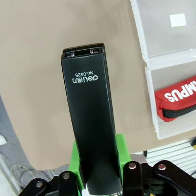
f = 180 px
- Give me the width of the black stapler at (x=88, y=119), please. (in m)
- 0.03 m.
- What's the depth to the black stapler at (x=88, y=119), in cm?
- 12 cm.
